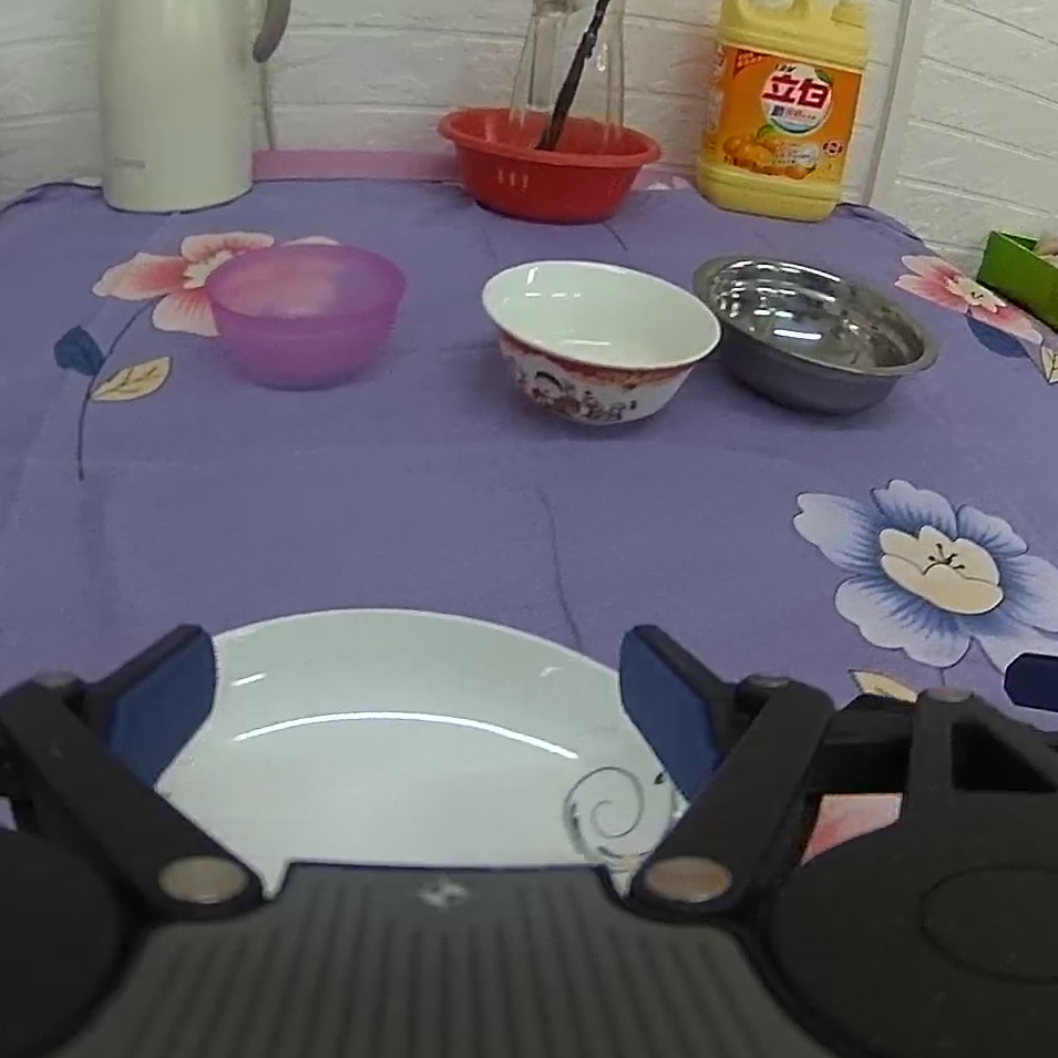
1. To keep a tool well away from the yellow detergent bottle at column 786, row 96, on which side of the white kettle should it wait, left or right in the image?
left
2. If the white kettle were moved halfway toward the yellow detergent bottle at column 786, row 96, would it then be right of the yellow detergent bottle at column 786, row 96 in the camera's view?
no
